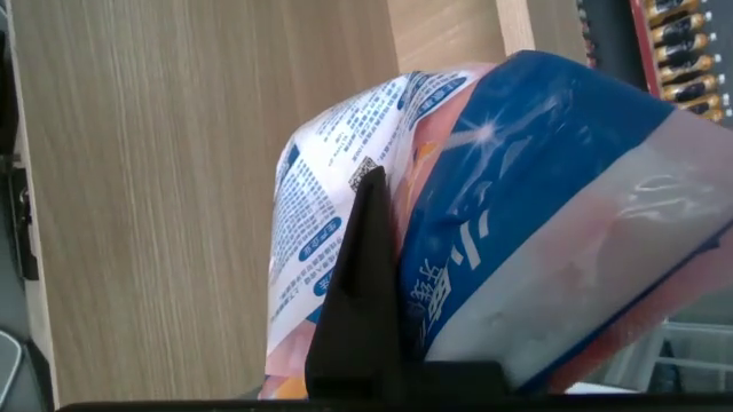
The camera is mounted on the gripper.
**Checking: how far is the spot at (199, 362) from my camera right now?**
13.7 inches.

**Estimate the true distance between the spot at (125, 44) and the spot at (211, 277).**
8.9 inches.

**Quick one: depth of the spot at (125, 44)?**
13.0 inches.

